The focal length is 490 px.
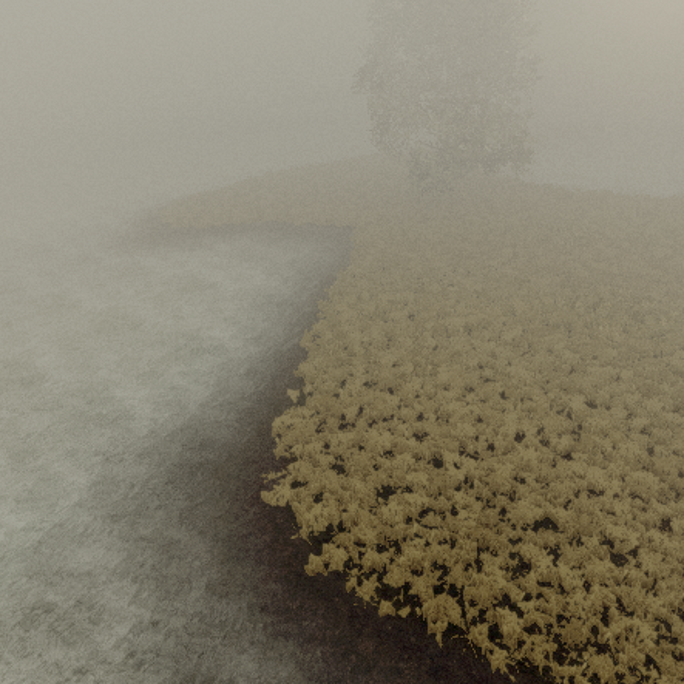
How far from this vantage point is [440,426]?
1521 centimetres

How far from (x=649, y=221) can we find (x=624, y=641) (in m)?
29.7

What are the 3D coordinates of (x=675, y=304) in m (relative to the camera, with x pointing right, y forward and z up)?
(14.42, 21.80, 1.71)

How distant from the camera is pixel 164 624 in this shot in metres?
11.2

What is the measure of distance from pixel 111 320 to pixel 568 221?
28.2m

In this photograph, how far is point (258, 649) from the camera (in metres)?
10.7

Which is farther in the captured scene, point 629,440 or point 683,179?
point 683,179

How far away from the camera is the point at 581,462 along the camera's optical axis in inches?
558

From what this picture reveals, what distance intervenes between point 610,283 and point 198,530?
21.7m

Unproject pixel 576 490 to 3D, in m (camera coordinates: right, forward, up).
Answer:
(6.15, 13.65, -3.82)

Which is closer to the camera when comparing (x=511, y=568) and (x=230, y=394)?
(x=511, y=568)

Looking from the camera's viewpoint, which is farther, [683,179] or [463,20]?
[683,179]

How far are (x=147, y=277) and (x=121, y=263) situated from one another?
11.7 feet

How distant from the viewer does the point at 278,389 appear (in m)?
18.3

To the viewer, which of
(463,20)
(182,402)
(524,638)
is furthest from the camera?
(463,20)

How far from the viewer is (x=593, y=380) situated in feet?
57.2

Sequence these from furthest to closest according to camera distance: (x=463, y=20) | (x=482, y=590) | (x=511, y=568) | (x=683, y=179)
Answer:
(x=683, y=179) → (x=463, y=20) → (x=511, y=568) → (x=482, y=590)
